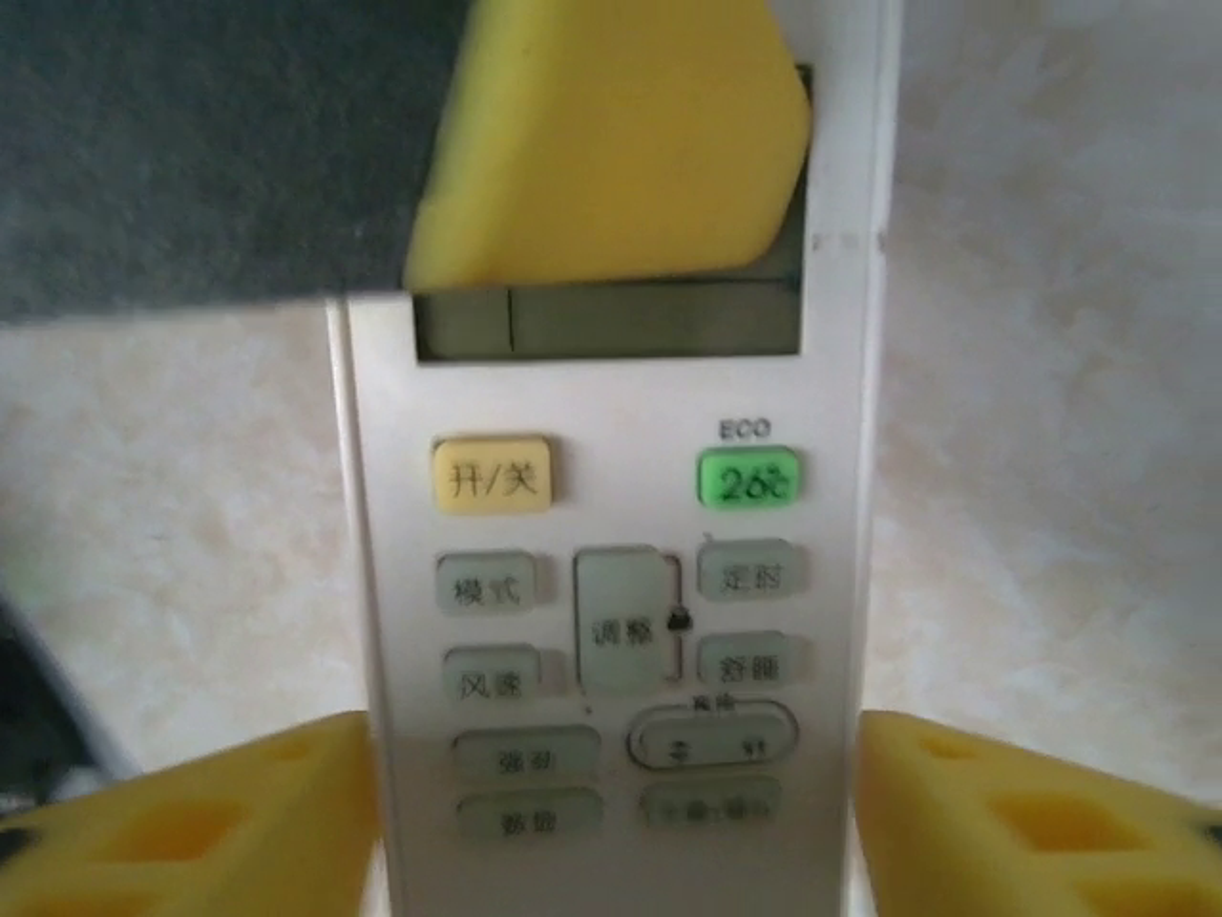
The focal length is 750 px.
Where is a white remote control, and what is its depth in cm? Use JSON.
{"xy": [608, 482], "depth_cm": 7.7}
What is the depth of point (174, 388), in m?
0.370
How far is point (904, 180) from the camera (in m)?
0.285
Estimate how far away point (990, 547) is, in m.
0.250
